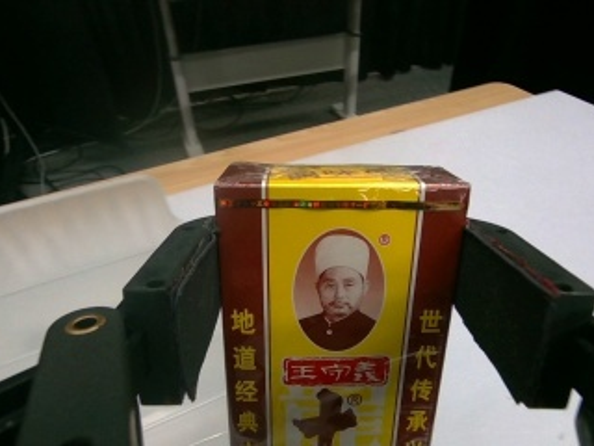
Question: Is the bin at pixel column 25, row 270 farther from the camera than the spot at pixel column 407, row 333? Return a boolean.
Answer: True

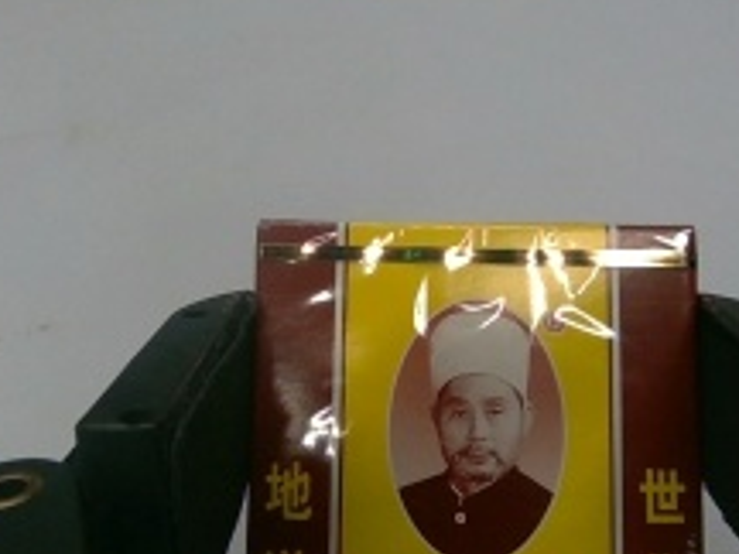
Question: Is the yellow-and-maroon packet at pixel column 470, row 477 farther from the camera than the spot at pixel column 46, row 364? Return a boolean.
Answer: False

